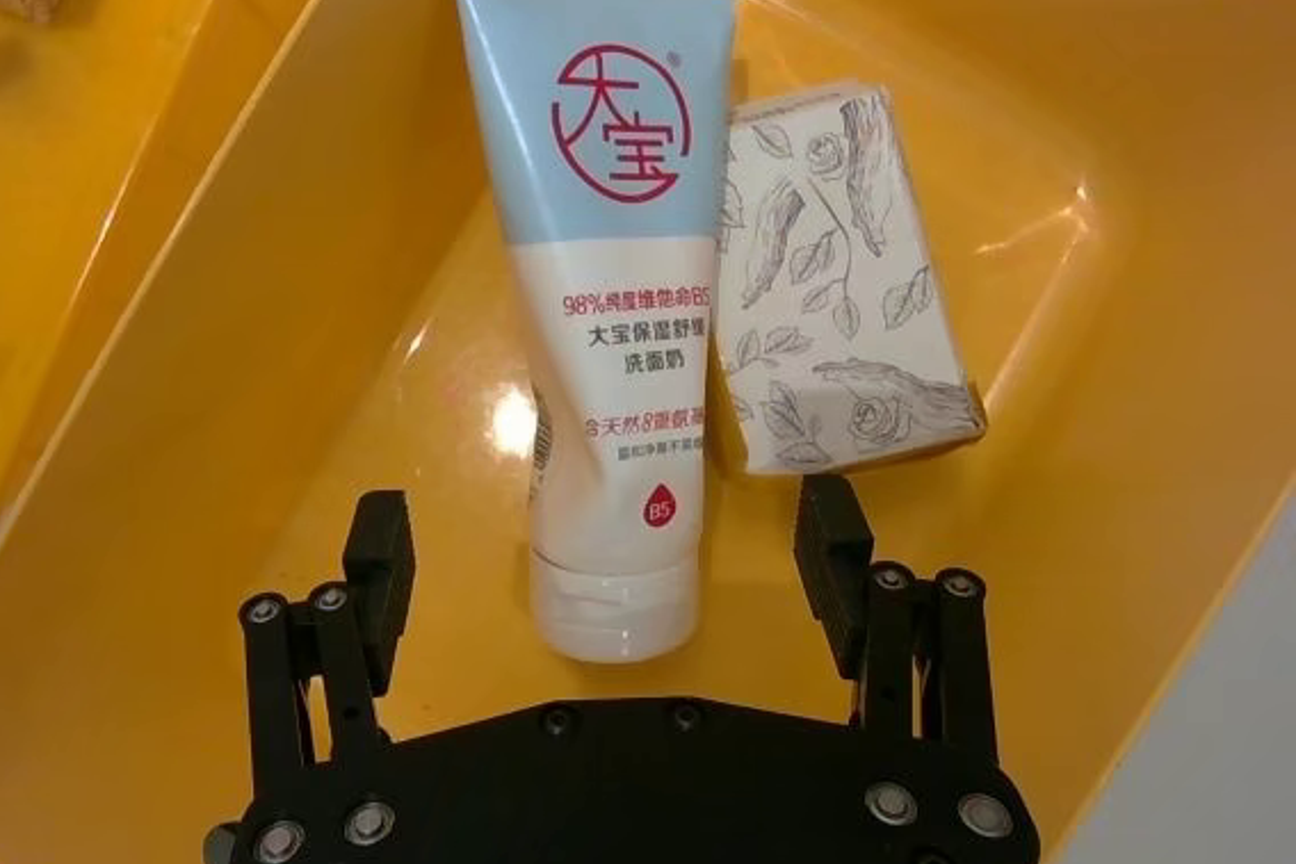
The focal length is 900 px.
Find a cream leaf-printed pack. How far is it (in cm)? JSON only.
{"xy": [840, 276], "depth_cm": 21.7}
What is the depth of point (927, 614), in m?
0.151
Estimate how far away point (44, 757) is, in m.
0.193
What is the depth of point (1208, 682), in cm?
25.8
